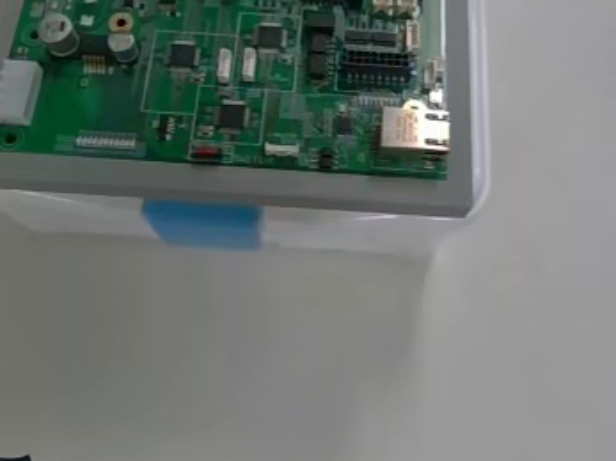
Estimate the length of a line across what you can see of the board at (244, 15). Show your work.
Real size ≈ 16.9 cm
Opposite edges: (24, 1), (442, 28)
Apparent size = √((442 − 24)² + (28 − 1)²) = 419 px
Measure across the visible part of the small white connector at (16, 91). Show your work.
Real size ≈ 2.4 cm
Opposite edges: (9, 123), (24, 61)
Apparent size = √((24 − 9)² + (123 − 61)²) = 64 px
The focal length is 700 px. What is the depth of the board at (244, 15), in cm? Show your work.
Depth = focal length × real size / apparent size = 700 × 16.9 / 419 = 28.2 cm
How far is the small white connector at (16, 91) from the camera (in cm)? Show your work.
Depth = focal length × real size / apparent size = 700 × 2.4 / 64 = 26.2 cm
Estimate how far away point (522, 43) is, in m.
0.451
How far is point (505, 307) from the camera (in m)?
0.385
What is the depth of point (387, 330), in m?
0.378
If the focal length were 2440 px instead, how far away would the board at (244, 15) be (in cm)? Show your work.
Depth = focal length × real size / apparent size = 2440 × 16.9 / 419 = 98.4 cm
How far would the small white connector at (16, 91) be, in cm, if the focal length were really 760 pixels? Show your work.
Depth = focal length × real size / apparent size = 760 × 2.4 / 64 = 28.5 cm
